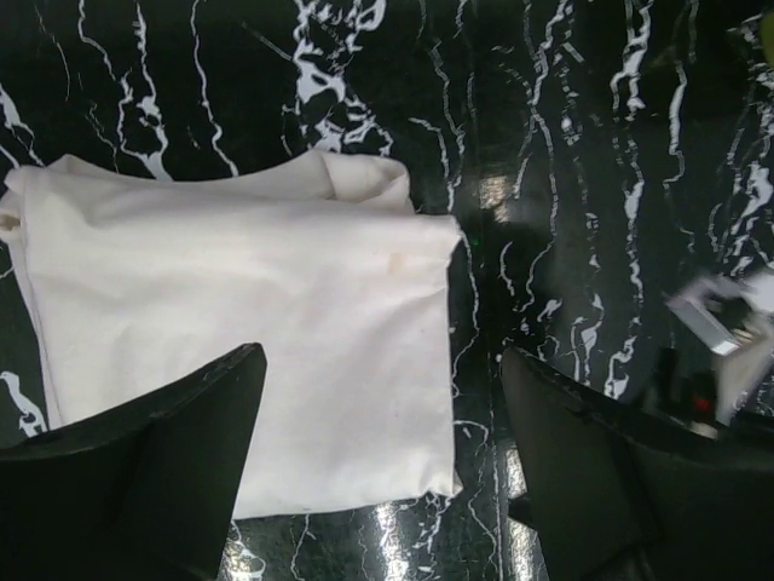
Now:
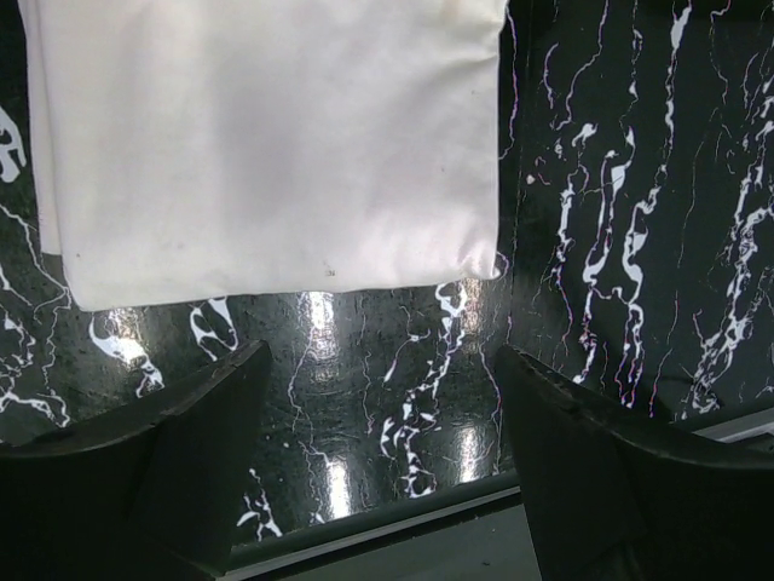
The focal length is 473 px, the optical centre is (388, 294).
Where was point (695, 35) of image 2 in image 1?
[652, 202]
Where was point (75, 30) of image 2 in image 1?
[70, 357]
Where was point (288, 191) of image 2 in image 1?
[259, 456]
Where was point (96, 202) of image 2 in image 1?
hidden
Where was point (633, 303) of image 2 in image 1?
hidden
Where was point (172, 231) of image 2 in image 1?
hidden
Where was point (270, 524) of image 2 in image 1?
out of view
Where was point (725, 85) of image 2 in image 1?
[690, 236]
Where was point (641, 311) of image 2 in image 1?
hidden
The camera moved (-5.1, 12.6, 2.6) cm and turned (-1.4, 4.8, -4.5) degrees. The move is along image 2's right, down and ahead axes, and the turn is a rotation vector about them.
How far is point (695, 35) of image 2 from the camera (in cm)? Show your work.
Match in image 1: (652, 202)
Lens distortion: small
Without the rotation = (652, 202) rotated by (1.4, -4.8, 4.5) degrees = (610, 213)
Shift in y = 213 - 35 = 178 px
Pixels from centre = 213 - 294 = -81 px
Depth = (focal length * move down - pixels from centre * move ahead) / shift = (473 * 12.6 - (-81) * 2.6) / 178 = (5959.8 - (-210.6)) / 178 = 6170.4 / 178 = 34.7 cm
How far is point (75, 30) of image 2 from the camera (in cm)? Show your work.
Match in image 1: (70, 357)
Lens distortion: small
Without the rotation = (70, 357) rotated by (1.4, -4.8, 4.5) degrees = (6, 321)
Shift in y = 321 - 30 = 291 px
Pixels from centre = 321 - 294 = 27 px
Depth = (focal length * move down - pixels from centre * move ahead) / shift = (473 * 12.6 - 27 * 2.6) / 291 = (5959.8 - 70.2) / 291 = 5889.6 / 291 = 20.2 cm
